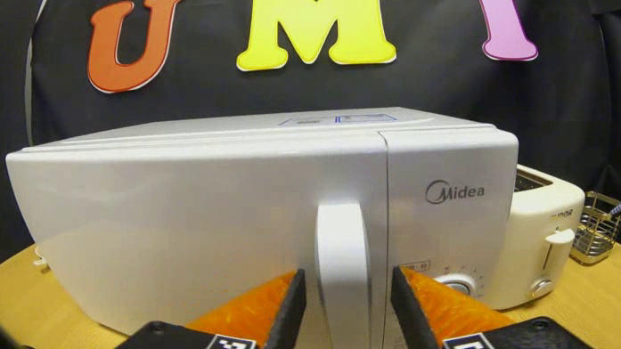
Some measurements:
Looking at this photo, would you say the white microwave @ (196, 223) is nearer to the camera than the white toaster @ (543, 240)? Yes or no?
yes
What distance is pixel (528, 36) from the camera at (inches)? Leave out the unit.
17.8
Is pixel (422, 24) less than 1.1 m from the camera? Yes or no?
yes
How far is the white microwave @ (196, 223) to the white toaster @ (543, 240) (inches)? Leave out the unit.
10.6
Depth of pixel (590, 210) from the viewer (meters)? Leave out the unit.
0.241
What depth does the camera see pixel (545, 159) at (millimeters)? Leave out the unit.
514
